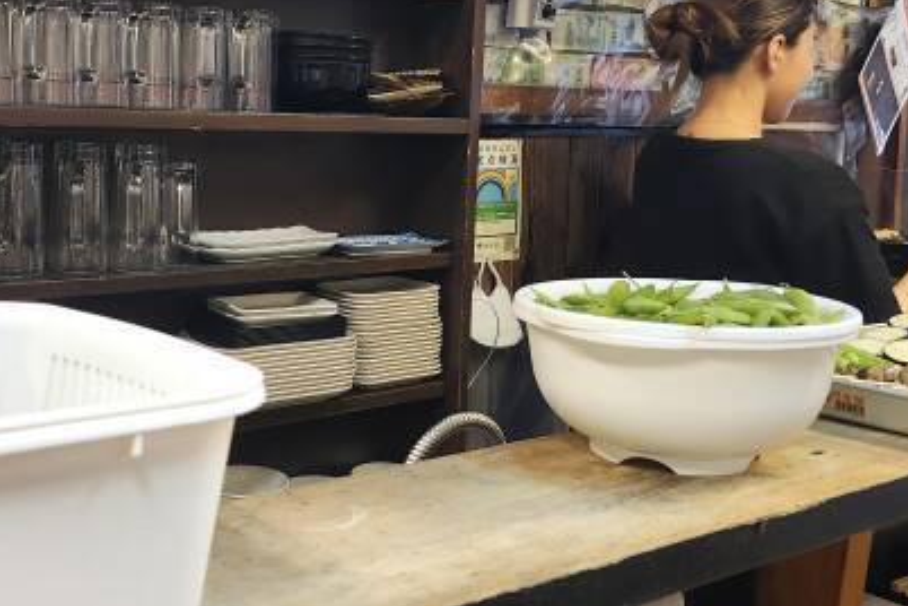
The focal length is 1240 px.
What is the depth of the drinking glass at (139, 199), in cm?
271.9
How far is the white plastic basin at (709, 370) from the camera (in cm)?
123.9
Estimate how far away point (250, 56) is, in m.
2.842
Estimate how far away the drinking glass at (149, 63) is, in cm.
266.0
